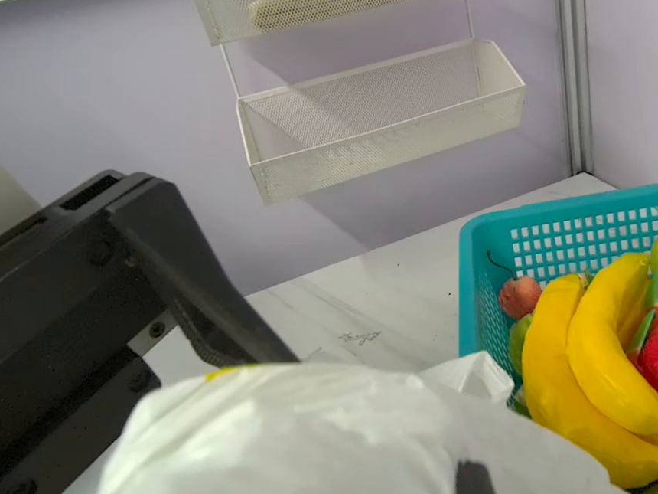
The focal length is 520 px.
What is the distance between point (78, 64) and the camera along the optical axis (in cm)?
64.5

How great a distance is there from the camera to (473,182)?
2.517 ft

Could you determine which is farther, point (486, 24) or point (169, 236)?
point (486, 24)

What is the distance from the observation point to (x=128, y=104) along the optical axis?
2.189 feet

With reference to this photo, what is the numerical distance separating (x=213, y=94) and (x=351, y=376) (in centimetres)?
61.5

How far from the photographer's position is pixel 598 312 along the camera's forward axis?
0.320 metres

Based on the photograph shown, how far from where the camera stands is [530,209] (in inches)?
18.93

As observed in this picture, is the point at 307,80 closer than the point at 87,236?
No

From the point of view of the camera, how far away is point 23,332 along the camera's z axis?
6.72 inches

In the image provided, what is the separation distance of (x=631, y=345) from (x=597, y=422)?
0.250 feet

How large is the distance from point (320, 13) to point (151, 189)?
412mm

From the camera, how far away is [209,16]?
0.507m

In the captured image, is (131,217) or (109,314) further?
(109,314)

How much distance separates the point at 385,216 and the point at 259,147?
20.9 centimetres

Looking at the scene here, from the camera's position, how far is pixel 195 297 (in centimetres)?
15.8

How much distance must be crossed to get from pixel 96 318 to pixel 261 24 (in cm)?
40.4

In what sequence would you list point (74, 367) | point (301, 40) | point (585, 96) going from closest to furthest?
point (74, 367) → point (301, 40) → point (585, 96)

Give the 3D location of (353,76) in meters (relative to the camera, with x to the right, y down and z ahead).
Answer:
(0.035, -0.209, 0.662)

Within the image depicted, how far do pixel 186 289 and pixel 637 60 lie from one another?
0.649m

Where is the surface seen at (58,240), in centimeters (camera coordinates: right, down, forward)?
(-7.5, -0.3, 17.1)

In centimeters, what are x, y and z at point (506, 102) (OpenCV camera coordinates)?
(20.8, -15.9, 56.3)

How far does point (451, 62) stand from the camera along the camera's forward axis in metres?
0.663

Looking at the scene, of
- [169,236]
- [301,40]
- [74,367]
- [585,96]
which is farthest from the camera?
[585,96]
